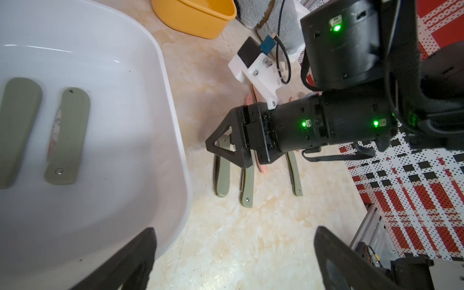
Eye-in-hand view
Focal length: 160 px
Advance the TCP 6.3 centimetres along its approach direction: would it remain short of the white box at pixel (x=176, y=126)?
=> yep
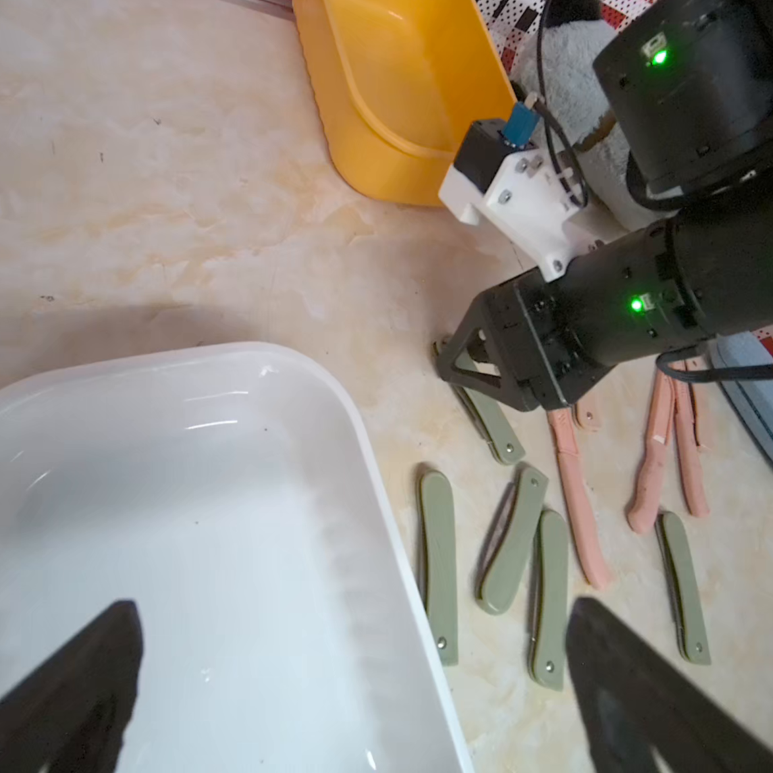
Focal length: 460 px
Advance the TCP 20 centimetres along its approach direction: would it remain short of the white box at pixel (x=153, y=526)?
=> nope
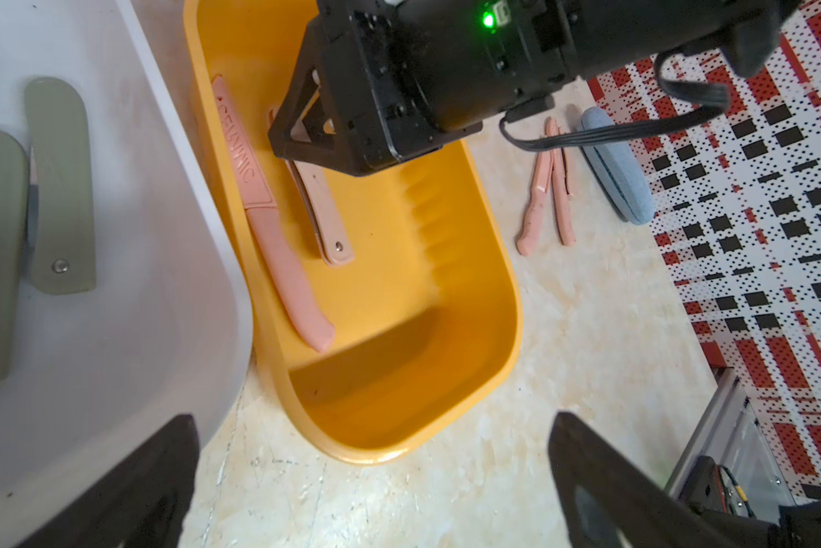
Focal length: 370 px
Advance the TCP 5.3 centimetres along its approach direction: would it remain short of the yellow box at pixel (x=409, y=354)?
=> yep
